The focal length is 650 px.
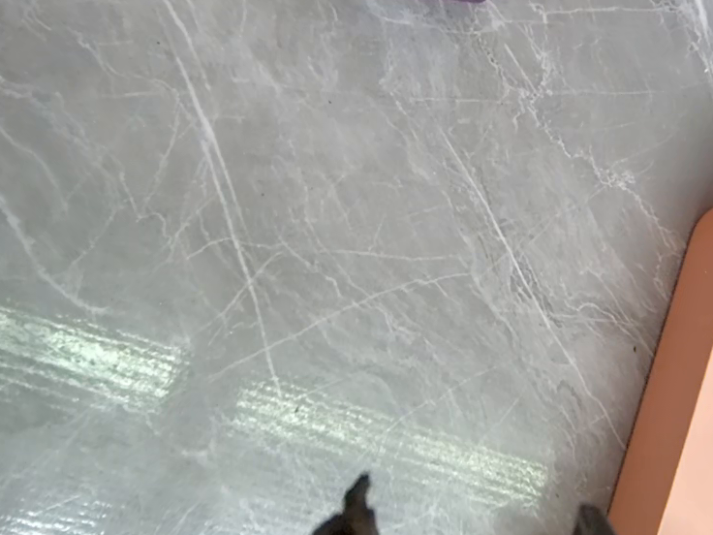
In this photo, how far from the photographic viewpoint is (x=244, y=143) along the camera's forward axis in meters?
0.238

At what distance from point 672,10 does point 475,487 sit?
0.204 meters

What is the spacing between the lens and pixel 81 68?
0.747ft

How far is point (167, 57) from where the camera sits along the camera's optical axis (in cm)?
23.0

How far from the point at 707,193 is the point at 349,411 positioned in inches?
6.87

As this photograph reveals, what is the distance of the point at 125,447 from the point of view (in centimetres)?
25.0

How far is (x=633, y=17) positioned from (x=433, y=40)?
0.288 feet

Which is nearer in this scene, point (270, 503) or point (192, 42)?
point (192, 42)

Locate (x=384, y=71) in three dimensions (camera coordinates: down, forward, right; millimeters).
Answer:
(-69, 239, 11)

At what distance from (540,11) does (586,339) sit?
0.129 m

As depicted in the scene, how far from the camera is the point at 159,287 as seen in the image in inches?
9.53

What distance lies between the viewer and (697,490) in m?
0.284

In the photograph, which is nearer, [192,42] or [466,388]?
[192,42]

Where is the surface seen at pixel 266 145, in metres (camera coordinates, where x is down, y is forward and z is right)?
(-0.042, 0.239, -0.030)

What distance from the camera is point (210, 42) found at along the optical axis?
23.1 centimetres

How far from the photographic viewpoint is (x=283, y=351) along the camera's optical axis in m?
0.251

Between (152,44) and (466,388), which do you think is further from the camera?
(466,388)

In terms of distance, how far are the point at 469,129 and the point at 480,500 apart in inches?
5.49

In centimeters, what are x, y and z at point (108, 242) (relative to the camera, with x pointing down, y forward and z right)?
(-1.0, 23.8, -8.0)

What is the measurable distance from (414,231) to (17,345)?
13.3 cm

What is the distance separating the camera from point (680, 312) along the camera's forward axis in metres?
0.256
